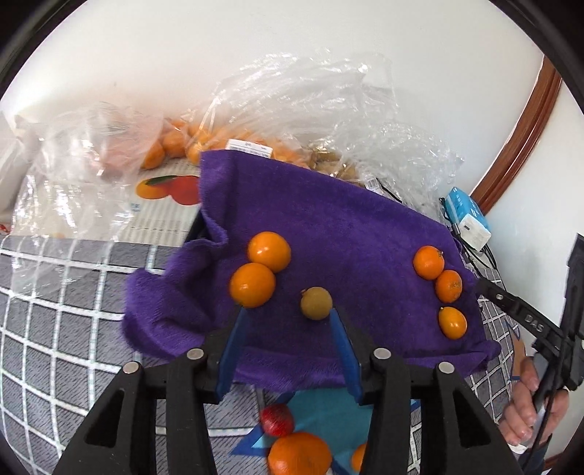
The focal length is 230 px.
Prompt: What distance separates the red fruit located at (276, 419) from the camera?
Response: 11.0 cm

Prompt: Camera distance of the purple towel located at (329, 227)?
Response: 24.6 cm

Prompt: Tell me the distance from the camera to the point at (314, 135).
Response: 29.1 cm

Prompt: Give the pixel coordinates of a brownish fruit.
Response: (316, 302)

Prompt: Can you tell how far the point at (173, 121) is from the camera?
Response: 23.8 cm

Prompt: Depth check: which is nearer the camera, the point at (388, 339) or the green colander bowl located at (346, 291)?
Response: This photo doesn't show any green colander bowl.

